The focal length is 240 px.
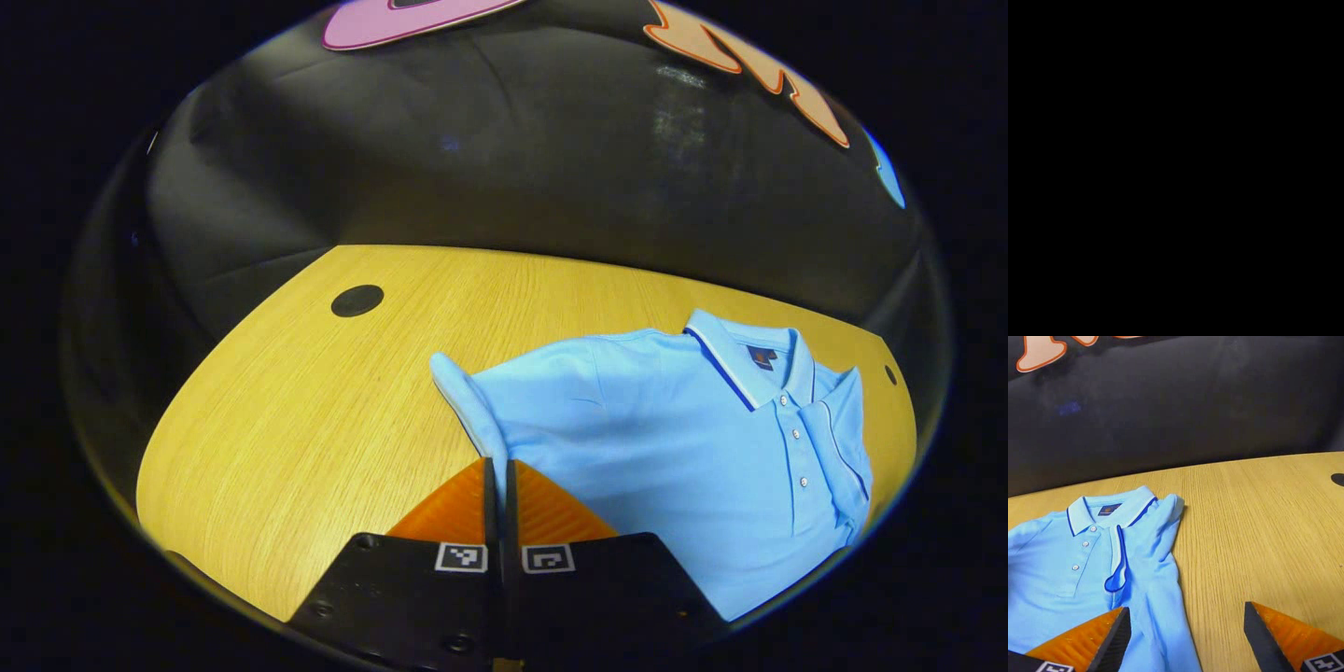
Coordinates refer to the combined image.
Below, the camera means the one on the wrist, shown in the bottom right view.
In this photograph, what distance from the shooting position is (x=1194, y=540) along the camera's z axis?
1.026 ft

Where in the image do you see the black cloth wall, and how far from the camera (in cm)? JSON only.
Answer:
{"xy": [1184, 416], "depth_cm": 44.2}

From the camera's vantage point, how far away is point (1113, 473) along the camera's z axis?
1.697 ft

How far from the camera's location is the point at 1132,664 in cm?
17.3

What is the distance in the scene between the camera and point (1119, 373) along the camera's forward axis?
375 mm

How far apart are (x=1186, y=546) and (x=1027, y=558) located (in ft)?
0.862

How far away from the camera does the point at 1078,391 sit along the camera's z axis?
390mm

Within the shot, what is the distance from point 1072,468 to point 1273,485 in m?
0.431

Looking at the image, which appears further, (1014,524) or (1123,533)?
(1014,524)

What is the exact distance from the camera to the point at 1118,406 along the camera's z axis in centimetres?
41.9

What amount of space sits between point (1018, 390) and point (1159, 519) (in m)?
0.442

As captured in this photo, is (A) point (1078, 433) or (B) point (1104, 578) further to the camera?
(A) point (1078, 433)

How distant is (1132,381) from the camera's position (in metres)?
0.388

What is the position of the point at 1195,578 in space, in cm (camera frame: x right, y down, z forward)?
(2.2, 9.6, 25.7)

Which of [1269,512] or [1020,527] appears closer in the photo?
[1269,512]

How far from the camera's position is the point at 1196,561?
0.910 feet

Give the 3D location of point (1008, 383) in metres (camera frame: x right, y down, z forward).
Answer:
(-0.369, -0.302, 0.349)

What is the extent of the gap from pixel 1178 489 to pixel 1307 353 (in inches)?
17.75

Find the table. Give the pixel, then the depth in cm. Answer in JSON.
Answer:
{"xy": [1338, 556], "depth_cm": 23.5}
